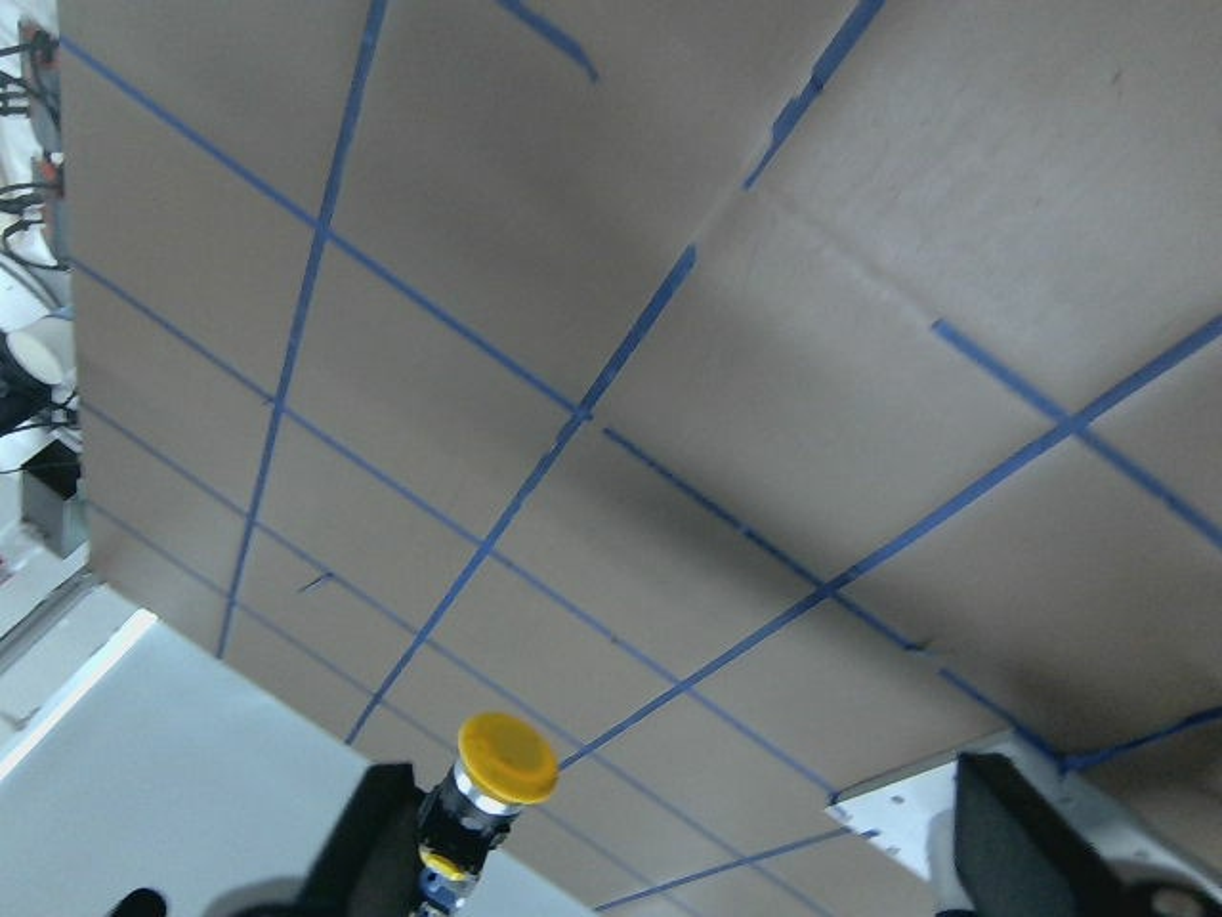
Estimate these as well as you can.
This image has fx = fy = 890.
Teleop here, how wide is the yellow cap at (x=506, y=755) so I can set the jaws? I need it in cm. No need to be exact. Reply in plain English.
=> A grasp on the yellow cap at (x=506, y=755) requires a jaw opening of about 4 cm.
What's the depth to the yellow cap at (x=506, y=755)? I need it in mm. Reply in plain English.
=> The camera is separated from the yellow cap at (x=506, y=755) by 385 mm.
